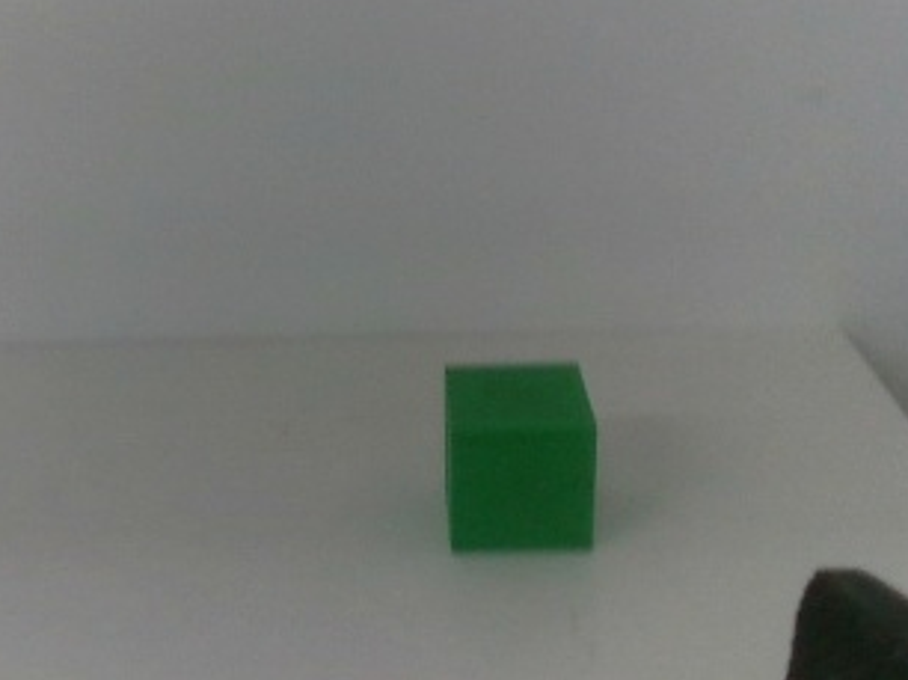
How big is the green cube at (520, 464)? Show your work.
Real size ≈ 6.9 cm
Edges: (520, 363), (520, 550)
Size in pixels = 550 - 363 = 187 px
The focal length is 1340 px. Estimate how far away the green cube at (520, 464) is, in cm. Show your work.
Distance from the camera = focal length × real size / size in pixels = 1340 × 6.9 / 187 = 49.4 cm
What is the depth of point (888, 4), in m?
0.576
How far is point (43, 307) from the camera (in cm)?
65.3
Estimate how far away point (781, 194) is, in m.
0.613
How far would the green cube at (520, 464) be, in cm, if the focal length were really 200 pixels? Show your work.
Distance from the camera = focal length × real size / size in pixels = 200 × 6.9 / 187 = 7.4 cm
